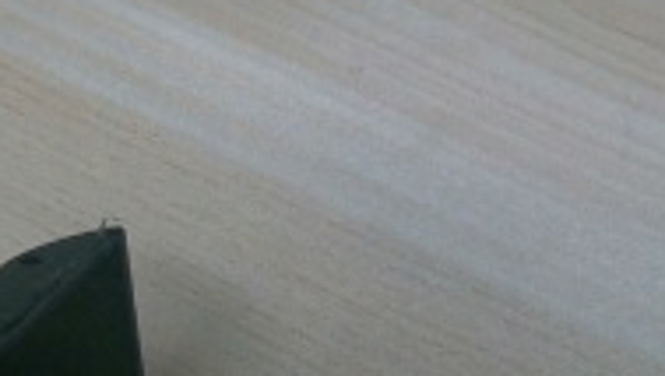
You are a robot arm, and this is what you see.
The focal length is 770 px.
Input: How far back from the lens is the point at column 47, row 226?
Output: Looking through the camera, the point at column 47, row 226 is about 11.4 cm away.
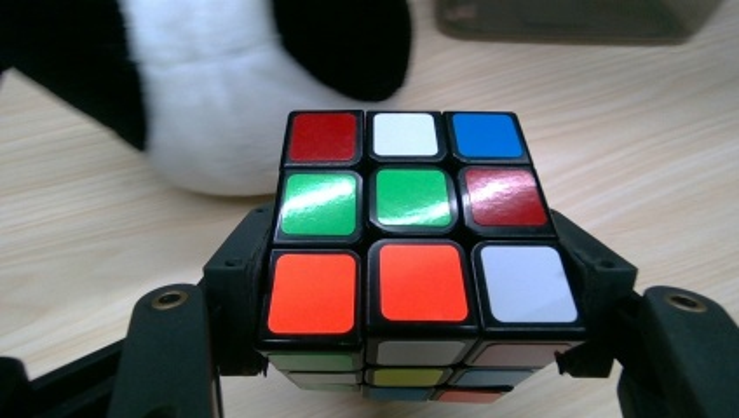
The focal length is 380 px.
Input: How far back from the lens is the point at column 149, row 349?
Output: Looking through the camera, the point at column 149, row 349 is about 5.3 cm away.
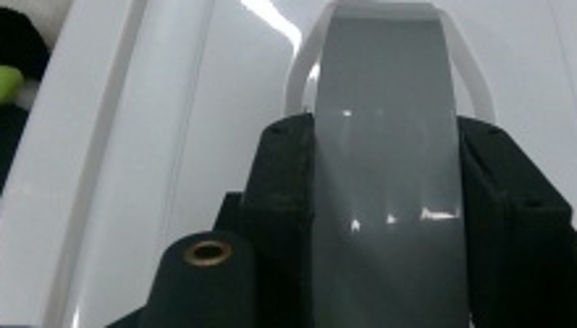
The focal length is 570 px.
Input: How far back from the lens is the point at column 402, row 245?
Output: Looking through the camera, the point at column 402, row 245 is about 9.0 cm away.
